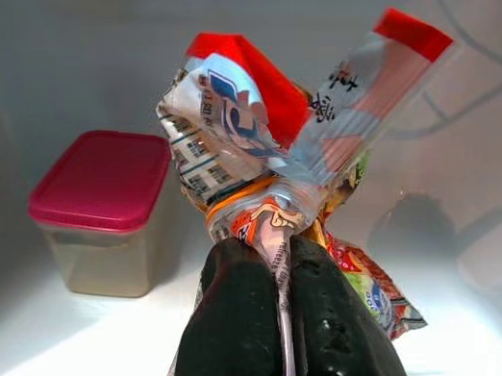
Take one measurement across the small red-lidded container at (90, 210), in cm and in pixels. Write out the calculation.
Actual size ≈ 6.4 cm
Endpoints: (28, 202), (158, 220)
Size in pixels = √((158 − 28)² + (220 − 202)²) = 131 px
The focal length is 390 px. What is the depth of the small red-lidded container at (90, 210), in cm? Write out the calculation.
Depth = focal length × actual size / size in pixels = 390 × 6.4 / 131 = 19.1 cm
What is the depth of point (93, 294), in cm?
22.4
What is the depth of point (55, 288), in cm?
22.4
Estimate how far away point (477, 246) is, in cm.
24.1
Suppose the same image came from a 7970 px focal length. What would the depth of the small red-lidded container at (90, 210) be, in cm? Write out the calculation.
Depth = focal length × actual size / size in pixels = 7970 × 6.4 / 131 = 389.4 cm
